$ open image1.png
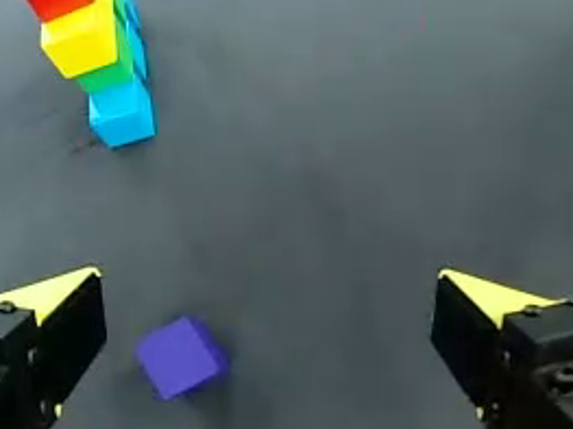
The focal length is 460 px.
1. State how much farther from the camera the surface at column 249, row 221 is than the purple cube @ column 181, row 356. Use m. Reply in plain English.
0.048 metres behind.
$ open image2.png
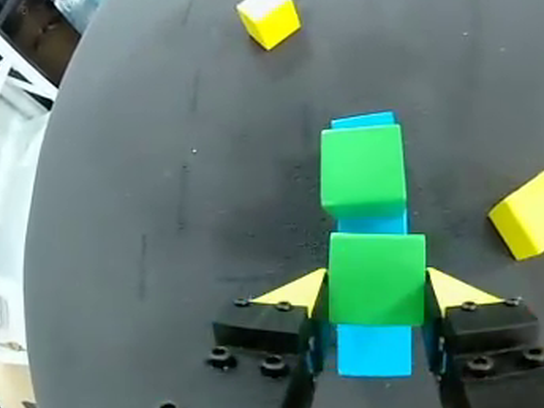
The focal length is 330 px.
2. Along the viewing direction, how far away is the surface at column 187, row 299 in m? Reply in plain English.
0.192 metres, roughly.
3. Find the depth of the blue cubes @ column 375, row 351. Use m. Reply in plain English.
About 0.123 metres from the camera.
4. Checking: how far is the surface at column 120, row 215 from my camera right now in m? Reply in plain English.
Depth: 0.226 metres.
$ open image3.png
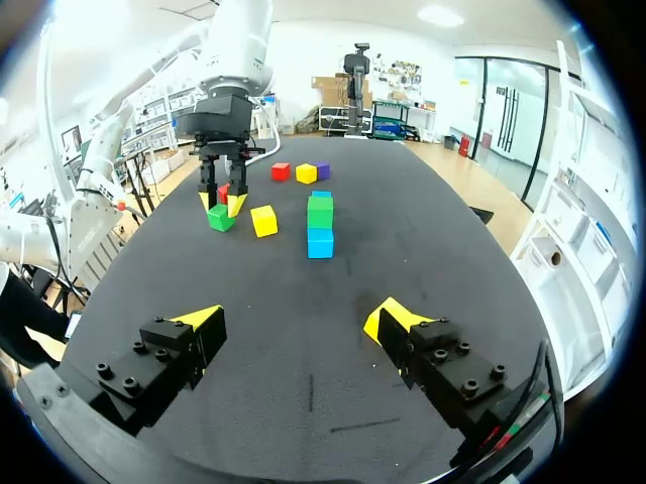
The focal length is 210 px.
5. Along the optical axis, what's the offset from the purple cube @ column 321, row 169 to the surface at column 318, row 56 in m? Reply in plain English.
2.575 metres behind.
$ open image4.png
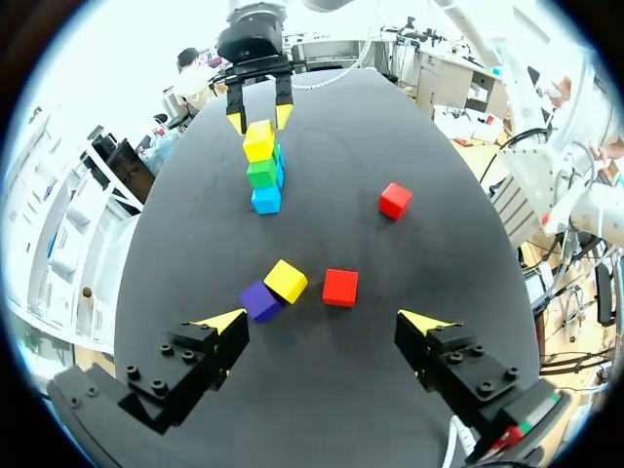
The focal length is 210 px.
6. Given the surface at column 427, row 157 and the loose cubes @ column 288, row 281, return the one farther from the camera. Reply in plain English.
Probably the surface at column 427, row 157.
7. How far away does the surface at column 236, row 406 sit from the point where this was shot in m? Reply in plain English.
Depth: 0.156 metres.
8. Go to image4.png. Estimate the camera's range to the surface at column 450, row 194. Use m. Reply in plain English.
The camera is 0.263 metres from the surface at column 450, row 194.
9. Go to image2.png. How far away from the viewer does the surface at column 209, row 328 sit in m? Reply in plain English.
Depth: 0.183 metres.
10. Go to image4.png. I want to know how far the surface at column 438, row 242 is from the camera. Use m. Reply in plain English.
Around 0.229 metres.
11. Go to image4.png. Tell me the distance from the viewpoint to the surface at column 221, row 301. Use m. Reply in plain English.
About 0.220 metres from the camera.
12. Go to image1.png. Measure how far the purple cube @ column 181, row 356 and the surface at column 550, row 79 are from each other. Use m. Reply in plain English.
0.269 metres or so.
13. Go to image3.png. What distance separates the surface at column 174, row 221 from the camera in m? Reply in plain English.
Depth: 0.334 metres.
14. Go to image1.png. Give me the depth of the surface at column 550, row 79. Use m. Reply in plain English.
Estimated at 0.256 metres.
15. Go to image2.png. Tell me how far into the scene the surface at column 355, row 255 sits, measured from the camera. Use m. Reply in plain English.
About 0.108 metres.
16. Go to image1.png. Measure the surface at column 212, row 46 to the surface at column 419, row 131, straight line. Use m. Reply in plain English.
It's about 0.145 metres.
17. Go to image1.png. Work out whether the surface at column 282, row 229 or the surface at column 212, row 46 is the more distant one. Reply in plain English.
The surface at column 212, row 46, I'd say.
